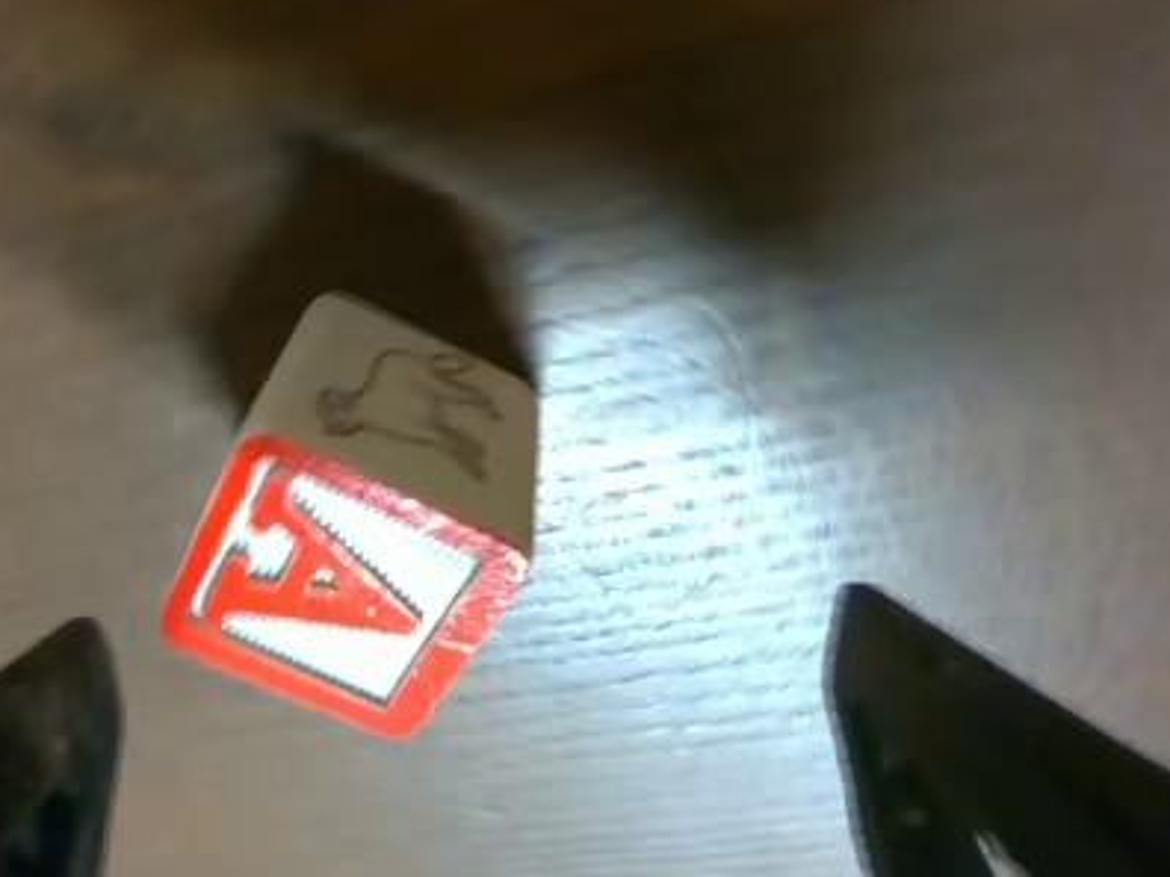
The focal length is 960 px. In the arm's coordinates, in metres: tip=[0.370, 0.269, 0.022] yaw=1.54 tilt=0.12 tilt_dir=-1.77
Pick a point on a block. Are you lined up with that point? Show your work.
Block: at (356, 568)
Going straight down, the gripper lands at: (446, 689)
Error right in the image ≈ -0.008 m
Error up in the image ≈ 0.015 m
Image right, in the arm's axes = (cos(yaw), sin(yaw)) = (cos(1.54), sin(1.54)) = (0.031, 1.000)
Image up, in the arm's axes = (-sin(yaw), cos(yaw)) = (-1.000, 0.031)
Move = error right × image right + error up × image up = -0.008 × (0.031, 1.000) + 0.015 × (-1.000, 0.031) = (-0.015, -0.008) m
New position = tip + move = (0.370, 0.269) + (-0.015, -0.008) = (0.355, 0.261) m
Distance to move = √((-0.015)² + (-0.008)²) = 0.017 m
Lined up (within 0.02 m)? 0.017 < 0.02, so yes
